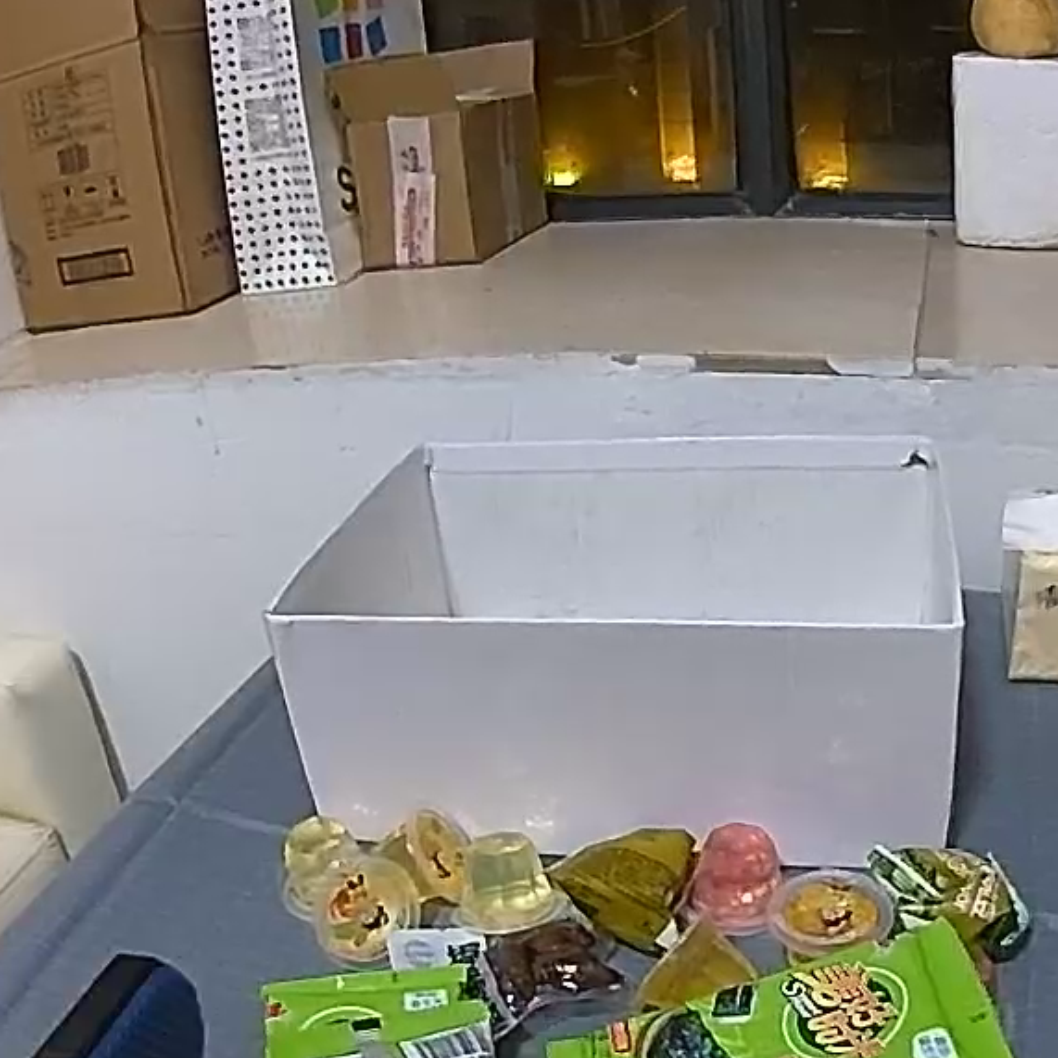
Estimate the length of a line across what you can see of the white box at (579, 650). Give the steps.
Physical size ≈ 27.9 cm
Edge pixels: (273, 650), (960, 650)
Apparent size = 960 − 273 = 687 px
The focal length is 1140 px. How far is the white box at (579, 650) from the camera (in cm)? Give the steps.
Depth = focal length × physical size / apparent size = 1140 × 27.9 / 687 = 46.3 cm
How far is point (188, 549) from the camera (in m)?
0.890
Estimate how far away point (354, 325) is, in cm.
87.8
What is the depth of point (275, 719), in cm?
60.4
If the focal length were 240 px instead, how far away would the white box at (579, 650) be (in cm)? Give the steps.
Depth = focal length × physical size / apparent size = 240 × 27.9 / 687 = 9.7 cm
